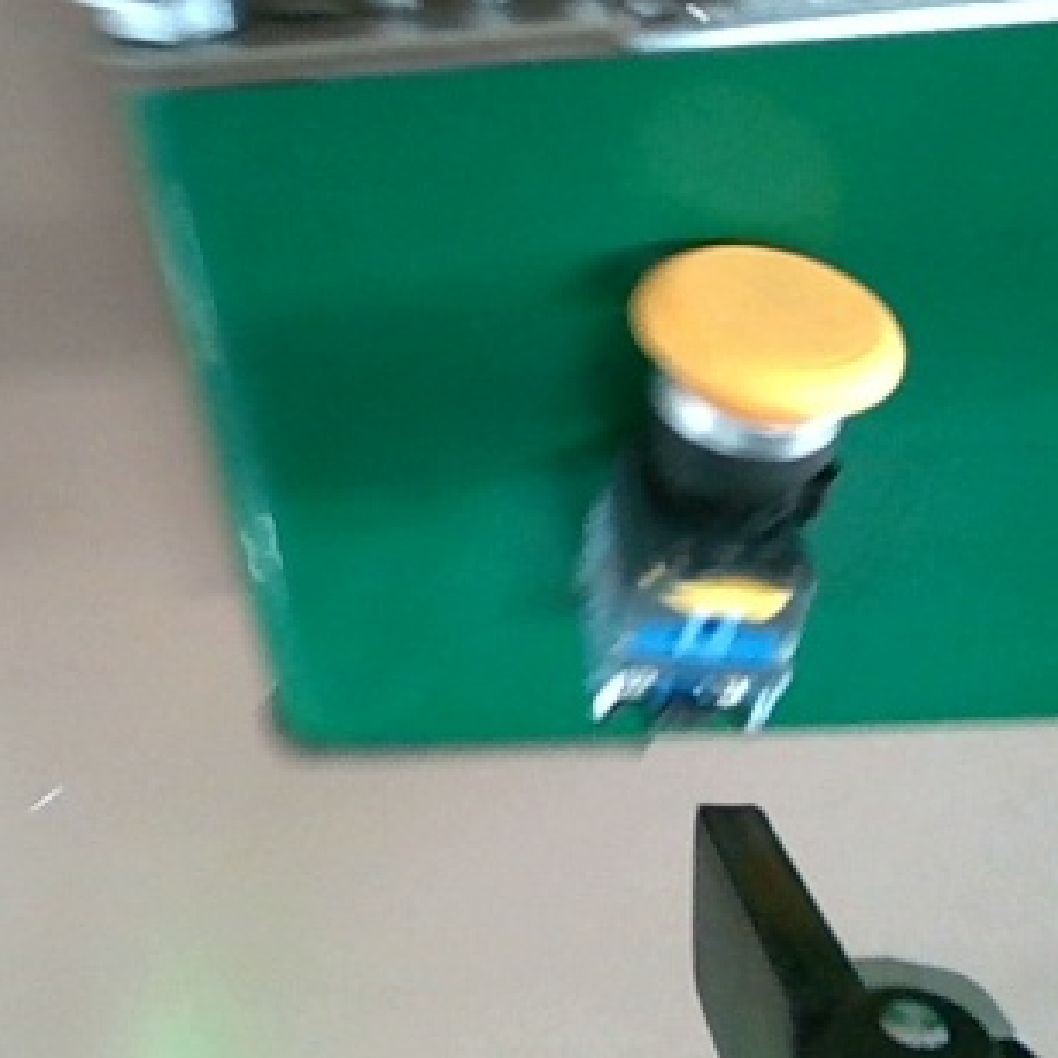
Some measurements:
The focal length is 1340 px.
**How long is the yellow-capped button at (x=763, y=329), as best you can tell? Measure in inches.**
1.6in

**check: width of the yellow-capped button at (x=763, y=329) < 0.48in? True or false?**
false

